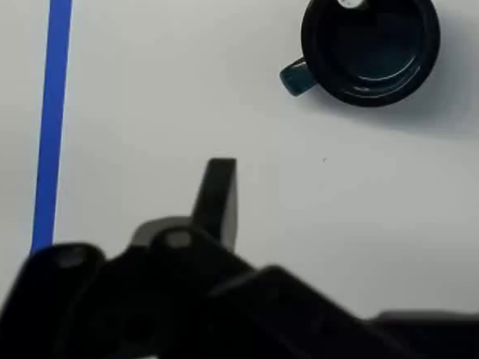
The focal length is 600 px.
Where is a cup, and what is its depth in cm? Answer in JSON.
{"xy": [353, 38], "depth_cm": 52.1}
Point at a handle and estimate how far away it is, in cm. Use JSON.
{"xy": [295, 75], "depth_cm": 47.1}
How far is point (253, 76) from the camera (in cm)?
55.4
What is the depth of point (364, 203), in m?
0.55
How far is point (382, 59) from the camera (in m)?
0.52
